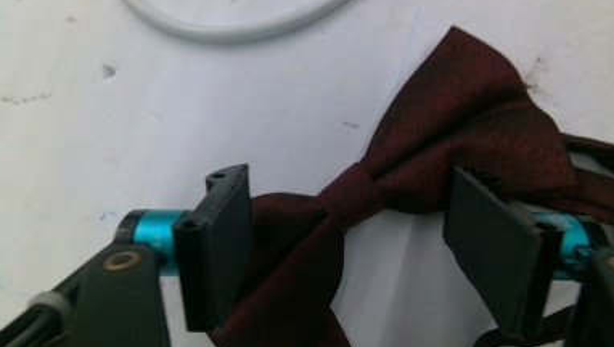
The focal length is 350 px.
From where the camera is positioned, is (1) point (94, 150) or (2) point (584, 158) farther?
(1) point (94, 150)

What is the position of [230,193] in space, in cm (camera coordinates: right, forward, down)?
(-1.7, 8.0, 0.5)

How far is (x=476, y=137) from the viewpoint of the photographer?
0.286 ft

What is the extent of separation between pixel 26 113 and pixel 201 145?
0.082 metres

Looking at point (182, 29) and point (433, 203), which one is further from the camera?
point (182, 29)

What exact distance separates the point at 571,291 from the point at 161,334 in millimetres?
96

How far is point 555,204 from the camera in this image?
87 millimetres

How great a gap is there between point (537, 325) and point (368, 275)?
0.054m

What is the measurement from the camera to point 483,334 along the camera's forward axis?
10.1cm

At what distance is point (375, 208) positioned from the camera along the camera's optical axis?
0.326 feet

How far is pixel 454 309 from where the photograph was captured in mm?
104

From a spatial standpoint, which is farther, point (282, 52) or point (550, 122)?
point (282, 52)

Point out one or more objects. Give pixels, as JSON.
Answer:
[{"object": "dark red bow tie", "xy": [465, 126]}]

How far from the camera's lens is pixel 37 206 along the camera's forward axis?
139 mm

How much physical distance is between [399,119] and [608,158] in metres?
0.066

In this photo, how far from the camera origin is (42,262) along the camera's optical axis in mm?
134

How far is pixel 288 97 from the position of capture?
0.414 ft

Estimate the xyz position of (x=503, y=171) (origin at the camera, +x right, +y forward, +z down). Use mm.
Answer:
(49, 86, -1)
